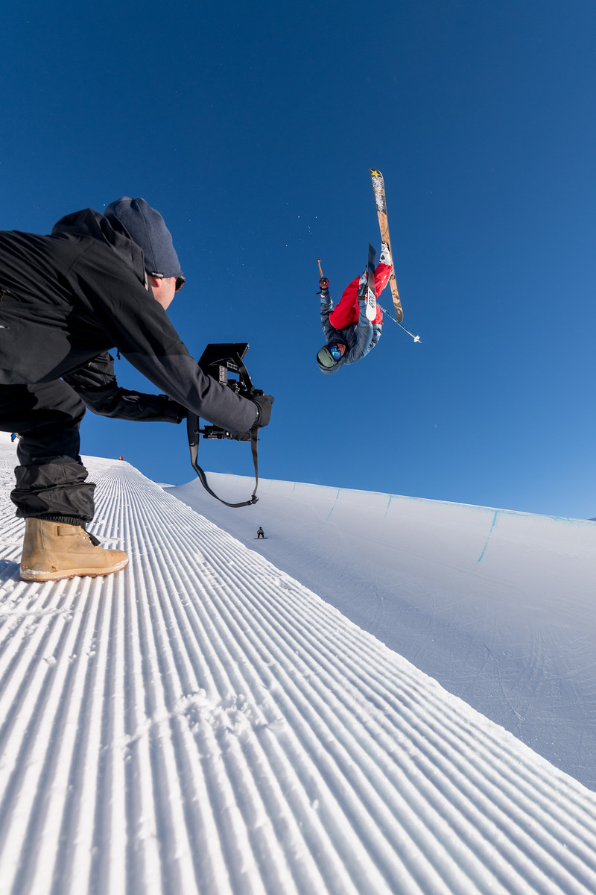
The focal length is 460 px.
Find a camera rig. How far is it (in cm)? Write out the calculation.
Position in the image: (241, 386)
Endpoints: (220, 501), (228, 341)
Apparent span = sqrt((228 - 220)^2 + (501 - 341)^2) = 160 px
Real span: about 44.4 cm
Distance = focal length * real span / apparent span = 460 * 44.4 / 160 = 127.7 cm
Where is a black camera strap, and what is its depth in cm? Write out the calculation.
Position in the image: (201, 471)
Endpoints: (187, 417), (256, 500)
Apparent span = sqrt((256 - 187)^2 + (500 - 417)^2) = 108 px
Real span: about 30.7 cm
Distance = focal length * real span / apparent span = 460 * 30.7 / 108 = 130.8 cm
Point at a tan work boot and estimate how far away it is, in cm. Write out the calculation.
Position in the image: (64, 552)
Endpoints: (22, 547), (127, 562)
Apparent span = sqrt((127 - 22)^2 + (562 - 547)^2) = 106 px
Real span: about 27.1 cm
Distance = focal length * real span / apparent span = 460 * 27.1 / 106 = 117.6 cm
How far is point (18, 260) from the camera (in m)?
0.92
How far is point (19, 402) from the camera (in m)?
1.20
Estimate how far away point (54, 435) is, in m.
1.25
